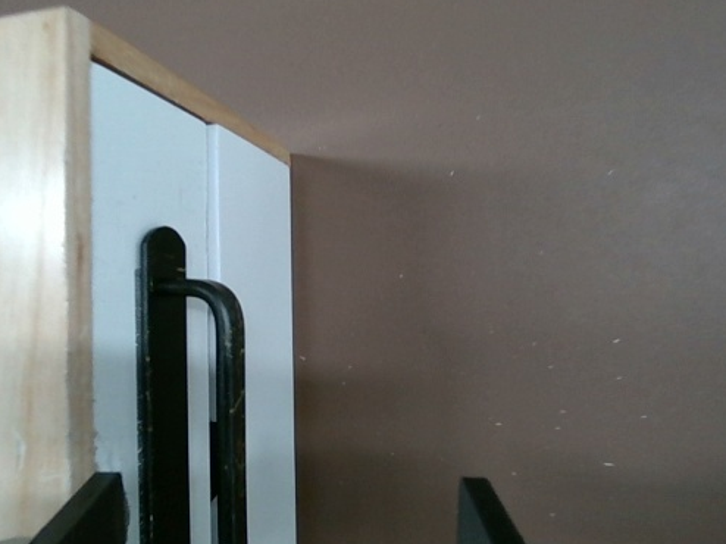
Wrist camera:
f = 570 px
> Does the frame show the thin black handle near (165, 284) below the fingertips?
No.
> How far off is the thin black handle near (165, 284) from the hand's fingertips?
The distance from the fingertips to the thin black handle near (165, 284) is 0.096 meters.
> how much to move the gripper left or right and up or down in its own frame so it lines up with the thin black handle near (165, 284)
The alignment correction needed for the thin black handle near (165, 284) in gripper coordinates is 0.051 meters left and 0.061 meters up.
